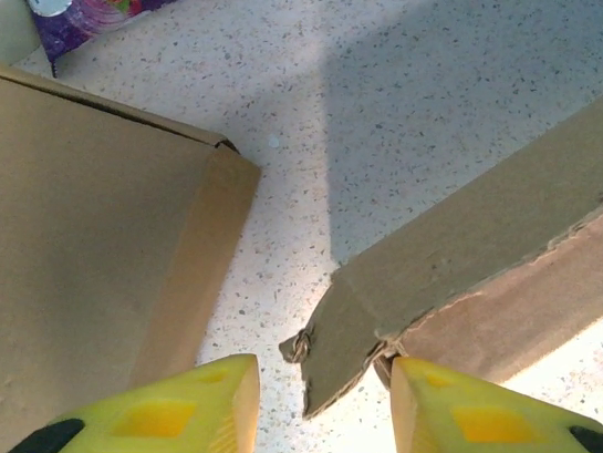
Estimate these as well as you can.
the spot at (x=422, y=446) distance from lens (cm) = 6.9
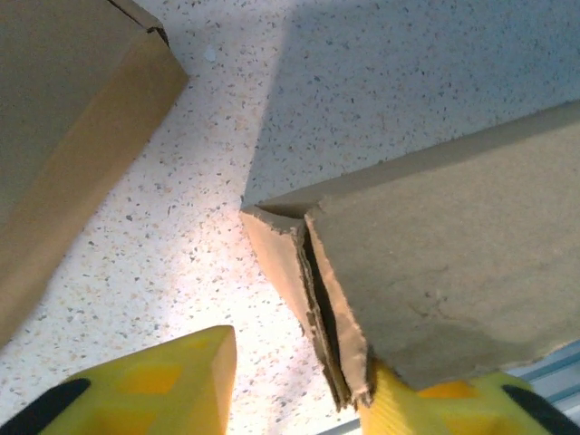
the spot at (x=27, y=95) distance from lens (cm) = 15.9
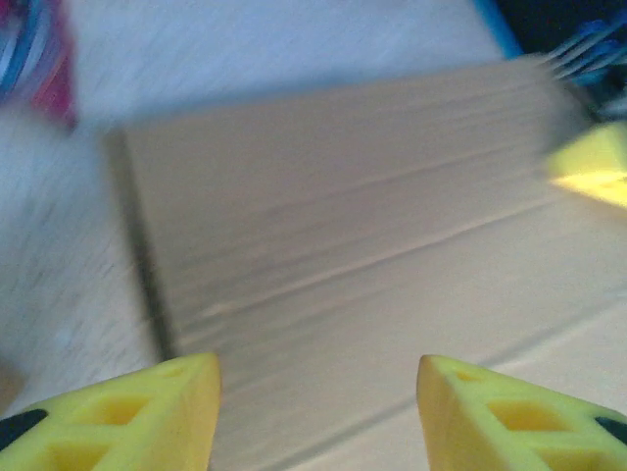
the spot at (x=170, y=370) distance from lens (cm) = 8.1
